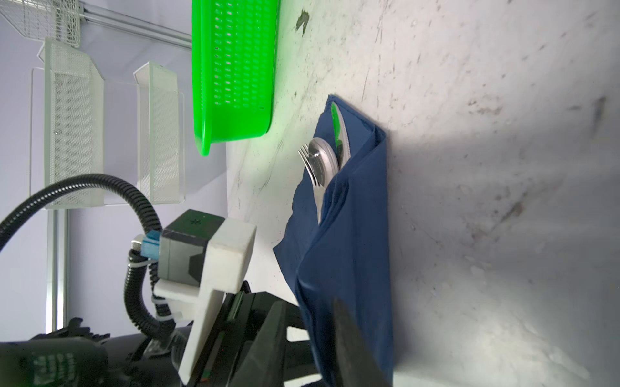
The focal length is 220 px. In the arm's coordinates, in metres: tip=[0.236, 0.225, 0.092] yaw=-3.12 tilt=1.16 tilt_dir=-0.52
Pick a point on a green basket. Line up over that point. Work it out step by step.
Green basket: at (233, 27)
Spot straight below the gripper: (415, 279)
Gap right in the picture ≈ -0.185 m
Gap up in the picture ≈ 0.238 m
Picture right, in the arm's axes = (cos(yaw), sin(yaw)) = (cos(-3.12), sin(-3.12)) = (-1.000, -0.022)
Picture up, in the arm's axes = (-sin(yaw), cos(yaw)) = (0.022, -1.000)
Move = gap right × picture right + gap up × picture up = -0.185 × (-1.000, -0.022) + 0.238 × (0.022, -1.000) = (0.190, -0.234) m
Goal = tip + move = (0.236, 0.225) + (0.190, -0.234) = (0.426, -0.009) m
Distance to move = √(0.190² + (-0.234)²) = 0.301 m
Lined up already (within 0.02 m)? 0.301 ≥ 0.02, so no
